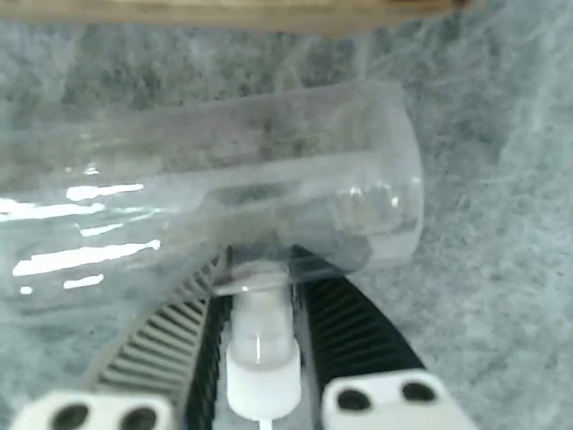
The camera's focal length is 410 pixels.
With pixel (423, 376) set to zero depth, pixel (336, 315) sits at 2.7 cm.
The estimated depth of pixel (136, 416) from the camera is 9.1 cm.
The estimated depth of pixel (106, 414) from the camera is 8.9 cm.
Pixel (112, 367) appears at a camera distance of 10.7 cm.
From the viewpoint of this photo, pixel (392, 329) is 12.0 cm away.
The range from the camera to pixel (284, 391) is 15.2 cm.
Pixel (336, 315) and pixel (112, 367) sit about 6.6 cm from each other.
